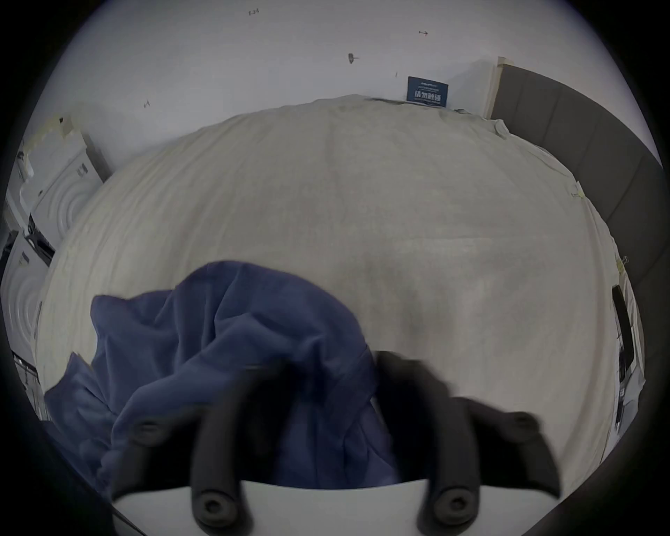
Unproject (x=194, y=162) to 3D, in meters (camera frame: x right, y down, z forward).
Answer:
(-0.276, -0.208, 0.289)

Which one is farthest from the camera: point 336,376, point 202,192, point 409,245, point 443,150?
point 443,150

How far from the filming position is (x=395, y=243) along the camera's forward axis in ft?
0.49

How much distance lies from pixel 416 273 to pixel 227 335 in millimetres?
134

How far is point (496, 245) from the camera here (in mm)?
144

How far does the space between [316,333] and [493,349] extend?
0.398 feet

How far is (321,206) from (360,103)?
55.1 centimetres

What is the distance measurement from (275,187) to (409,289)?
0.17 metres

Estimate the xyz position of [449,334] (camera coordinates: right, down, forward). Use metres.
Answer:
(0.074, 0.043, 0.110)

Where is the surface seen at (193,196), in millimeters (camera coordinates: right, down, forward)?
(-193, -98, 213)

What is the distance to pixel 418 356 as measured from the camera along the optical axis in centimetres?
10.6

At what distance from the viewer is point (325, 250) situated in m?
0.15

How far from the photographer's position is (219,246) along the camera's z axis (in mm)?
160

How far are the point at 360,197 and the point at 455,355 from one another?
15.6 cm

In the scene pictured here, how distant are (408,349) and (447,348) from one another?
27 millimetres

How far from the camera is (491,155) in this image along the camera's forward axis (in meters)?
0.25

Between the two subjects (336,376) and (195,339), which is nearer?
(336,376)

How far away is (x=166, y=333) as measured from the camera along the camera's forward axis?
0.12 metres

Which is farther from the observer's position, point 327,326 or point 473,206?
point 473,206

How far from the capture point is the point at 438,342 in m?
0.11

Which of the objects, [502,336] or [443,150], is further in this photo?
[443,150]

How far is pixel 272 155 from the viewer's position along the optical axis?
252 millimetres

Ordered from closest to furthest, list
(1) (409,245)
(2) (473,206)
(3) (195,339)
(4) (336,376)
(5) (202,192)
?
(4) (336,376)
(3) (195,339)
(1) (409,245)
(2) (473,206)
(5) (202,192)
